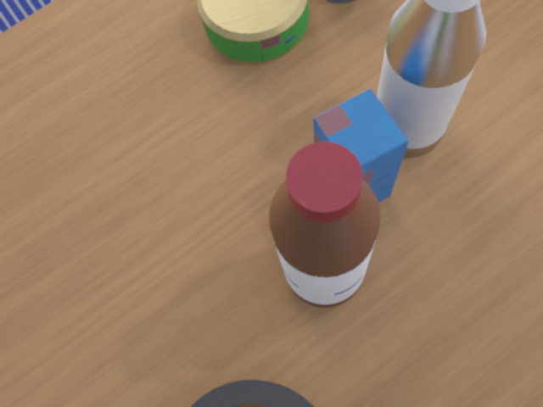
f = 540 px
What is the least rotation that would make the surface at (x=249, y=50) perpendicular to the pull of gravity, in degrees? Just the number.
90

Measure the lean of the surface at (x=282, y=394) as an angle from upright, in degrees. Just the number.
90

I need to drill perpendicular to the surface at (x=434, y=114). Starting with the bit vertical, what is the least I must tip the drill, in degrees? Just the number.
90

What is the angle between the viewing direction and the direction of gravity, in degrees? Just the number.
20

